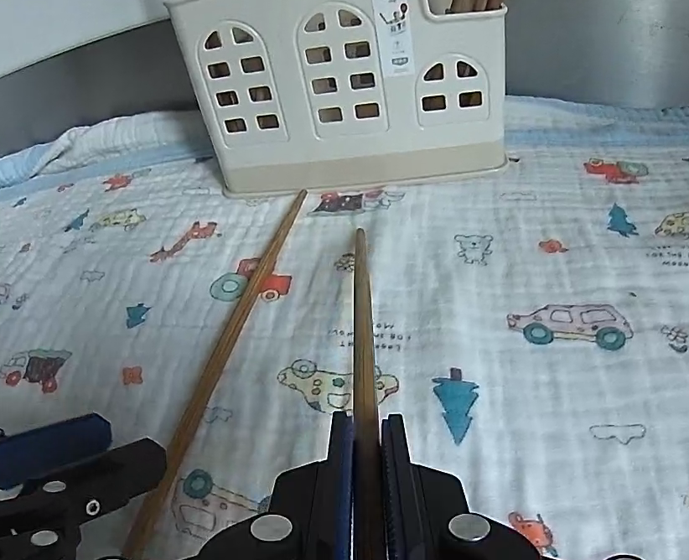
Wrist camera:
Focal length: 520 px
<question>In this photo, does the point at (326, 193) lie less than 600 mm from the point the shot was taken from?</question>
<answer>Yes.</answer>
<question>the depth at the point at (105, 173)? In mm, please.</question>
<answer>420 mm.</answer>
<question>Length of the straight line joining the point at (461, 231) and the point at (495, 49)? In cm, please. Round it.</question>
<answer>11 cm.</answer>
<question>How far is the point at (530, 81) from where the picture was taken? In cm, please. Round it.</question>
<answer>39 cm.</answer>
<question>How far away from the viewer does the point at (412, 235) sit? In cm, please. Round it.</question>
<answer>28 cm.</answer>
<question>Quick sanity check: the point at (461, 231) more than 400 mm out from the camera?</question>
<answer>No.</answer>
